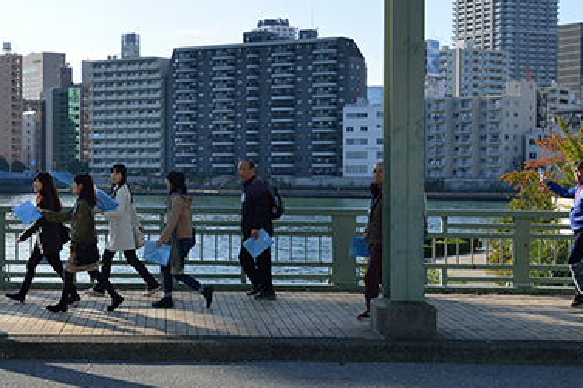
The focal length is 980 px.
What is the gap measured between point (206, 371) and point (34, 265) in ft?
13.2

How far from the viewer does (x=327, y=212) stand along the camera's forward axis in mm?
13183

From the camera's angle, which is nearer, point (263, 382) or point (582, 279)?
point (263, 382)

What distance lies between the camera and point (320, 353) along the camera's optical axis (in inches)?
359

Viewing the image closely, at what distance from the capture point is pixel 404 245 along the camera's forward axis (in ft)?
31.4

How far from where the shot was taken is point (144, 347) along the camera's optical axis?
893 centimetres

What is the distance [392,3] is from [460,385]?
3.55 metres

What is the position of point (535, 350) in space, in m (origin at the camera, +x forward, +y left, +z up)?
(9.29, -2.19, -1.42)

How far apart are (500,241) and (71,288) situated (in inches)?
256

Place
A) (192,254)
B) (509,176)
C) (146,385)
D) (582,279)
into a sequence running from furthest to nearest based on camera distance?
(509,176)
(192,254)
(582,279)
(146,385)

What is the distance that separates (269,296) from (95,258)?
259 centimetres

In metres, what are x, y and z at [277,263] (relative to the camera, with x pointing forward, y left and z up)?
(13.37, 0.20, -0.94)

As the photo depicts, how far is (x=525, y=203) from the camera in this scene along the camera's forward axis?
44.2m

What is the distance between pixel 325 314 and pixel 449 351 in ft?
7.20

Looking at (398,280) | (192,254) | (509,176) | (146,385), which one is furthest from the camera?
(509,176)

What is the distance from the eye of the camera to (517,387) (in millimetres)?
8145

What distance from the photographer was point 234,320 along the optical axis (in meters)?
10.5

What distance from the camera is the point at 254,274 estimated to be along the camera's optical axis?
12872 mm

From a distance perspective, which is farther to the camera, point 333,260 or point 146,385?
point 333,260

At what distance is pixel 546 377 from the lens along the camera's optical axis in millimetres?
8606

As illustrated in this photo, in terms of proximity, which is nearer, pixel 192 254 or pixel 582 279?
pixel 582 279

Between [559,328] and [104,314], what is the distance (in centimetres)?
478

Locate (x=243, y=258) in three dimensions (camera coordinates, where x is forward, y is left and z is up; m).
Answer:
(13.14, 0.65, -0.87)
